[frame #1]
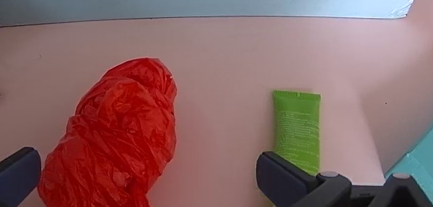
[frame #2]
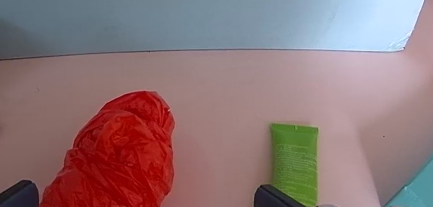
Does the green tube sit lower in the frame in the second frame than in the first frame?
yes
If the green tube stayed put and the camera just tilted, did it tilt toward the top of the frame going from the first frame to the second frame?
yes
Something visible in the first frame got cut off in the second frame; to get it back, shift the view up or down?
down
